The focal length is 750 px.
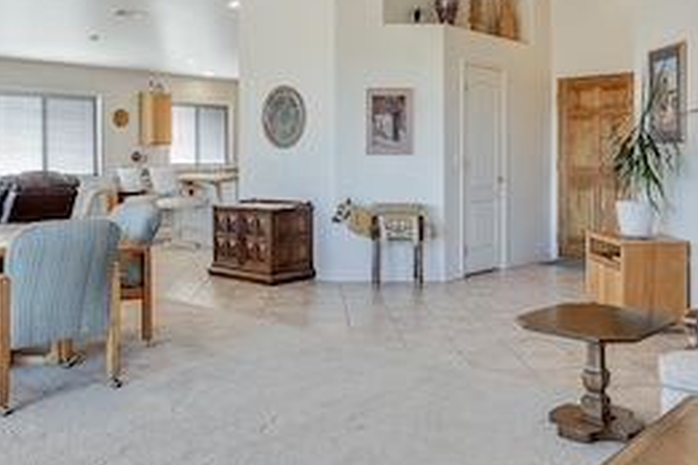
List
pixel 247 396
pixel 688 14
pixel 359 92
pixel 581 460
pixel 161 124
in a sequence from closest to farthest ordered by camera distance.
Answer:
1. pixel 581 460
2. pixel 247 396
3. pixel 688 14
4. pixel 359 92
5. pixel 161 124

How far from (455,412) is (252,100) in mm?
4540

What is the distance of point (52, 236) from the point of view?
3.36m

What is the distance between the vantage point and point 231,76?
13.3m

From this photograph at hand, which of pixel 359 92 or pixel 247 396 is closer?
pixel 247 396

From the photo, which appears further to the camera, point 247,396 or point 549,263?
point 549,263

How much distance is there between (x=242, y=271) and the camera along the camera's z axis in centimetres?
675

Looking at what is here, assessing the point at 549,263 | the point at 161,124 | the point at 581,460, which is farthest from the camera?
the point at 161,124

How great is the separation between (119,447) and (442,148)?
4231 millimetres

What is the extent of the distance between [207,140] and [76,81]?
9.32 feet

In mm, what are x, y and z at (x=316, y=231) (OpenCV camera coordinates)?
(-297, -39, 6786)

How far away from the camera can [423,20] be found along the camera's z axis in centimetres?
668

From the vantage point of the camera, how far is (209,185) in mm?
10017

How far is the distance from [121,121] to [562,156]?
745 centimetres

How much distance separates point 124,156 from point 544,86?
732 cm

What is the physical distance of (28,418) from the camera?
3305 mm

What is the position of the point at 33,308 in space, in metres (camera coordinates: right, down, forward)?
(-1.44, 0.33, 3.42)

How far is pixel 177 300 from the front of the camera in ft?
19.4

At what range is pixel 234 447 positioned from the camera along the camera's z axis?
3014mm

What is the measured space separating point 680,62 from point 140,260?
3459 mm

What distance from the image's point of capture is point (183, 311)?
5.50 m

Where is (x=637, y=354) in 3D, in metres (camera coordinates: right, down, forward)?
(1.64, 0.67, 4.35)
